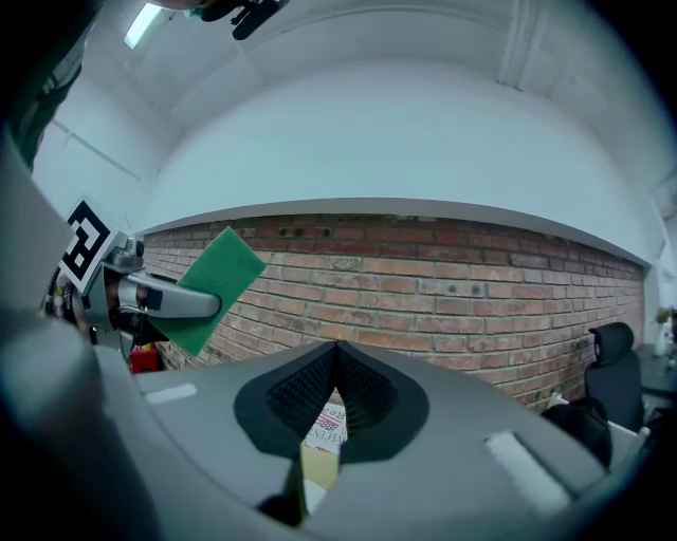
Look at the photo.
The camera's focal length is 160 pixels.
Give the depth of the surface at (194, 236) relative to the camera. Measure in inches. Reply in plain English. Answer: It's roughly 31.8 inches from the lens.
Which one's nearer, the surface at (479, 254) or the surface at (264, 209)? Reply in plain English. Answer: I'd say the surface at (479, 254).
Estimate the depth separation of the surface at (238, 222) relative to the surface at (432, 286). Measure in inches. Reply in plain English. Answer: 10.1 inches more distance.
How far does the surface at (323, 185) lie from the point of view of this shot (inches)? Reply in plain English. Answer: That's 18.6 inches.
